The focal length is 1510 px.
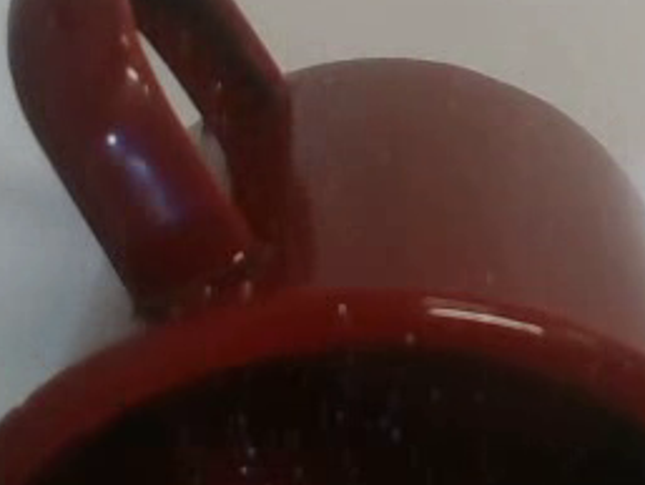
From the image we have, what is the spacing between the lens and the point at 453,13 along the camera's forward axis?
1.000ft

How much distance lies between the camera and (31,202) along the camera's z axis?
316 mm

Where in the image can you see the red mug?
[400, 360]

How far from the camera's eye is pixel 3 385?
1.031ft

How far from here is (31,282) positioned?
0.315 m

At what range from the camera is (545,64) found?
30.1cm
